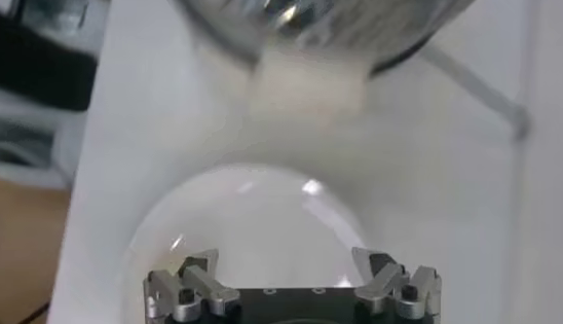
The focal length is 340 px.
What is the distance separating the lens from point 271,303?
0.492ft

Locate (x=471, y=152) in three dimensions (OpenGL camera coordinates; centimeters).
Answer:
(27.2, 1.3, -49.3)

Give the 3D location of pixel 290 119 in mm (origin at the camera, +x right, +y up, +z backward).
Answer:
(11, 56, -463)

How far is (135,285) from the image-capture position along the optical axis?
1.307 feet

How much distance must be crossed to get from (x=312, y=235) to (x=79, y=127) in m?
0.772

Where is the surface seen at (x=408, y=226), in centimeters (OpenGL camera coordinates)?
(17.5, -8.9, -46.7)

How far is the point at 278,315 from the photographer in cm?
14.3

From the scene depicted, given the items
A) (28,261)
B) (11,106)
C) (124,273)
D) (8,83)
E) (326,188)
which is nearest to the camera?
(124,273)

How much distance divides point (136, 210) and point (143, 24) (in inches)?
9.77

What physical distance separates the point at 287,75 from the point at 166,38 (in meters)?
0.266

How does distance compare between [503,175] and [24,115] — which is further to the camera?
[24,115]

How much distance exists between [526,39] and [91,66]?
3.222 ft

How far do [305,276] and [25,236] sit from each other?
103.8 cm

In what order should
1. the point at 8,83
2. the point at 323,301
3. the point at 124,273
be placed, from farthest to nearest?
the point at 8,83
the point at 124,273
the point at 323,301

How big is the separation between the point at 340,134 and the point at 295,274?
197mm

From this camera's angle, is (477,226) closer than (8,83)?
Yes

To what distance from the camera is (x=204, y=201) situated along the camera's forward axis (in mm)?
419

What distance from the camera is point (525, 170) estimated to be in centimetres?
49.4

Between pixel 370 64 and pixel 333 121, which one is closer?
pixel 370 64

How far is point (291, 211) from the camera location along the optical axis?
0.433 m

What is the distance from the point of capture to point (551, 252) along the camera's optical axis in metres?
0.462

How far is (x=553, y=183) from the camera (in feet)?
1.565

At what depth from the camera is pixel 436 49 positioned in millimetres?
505
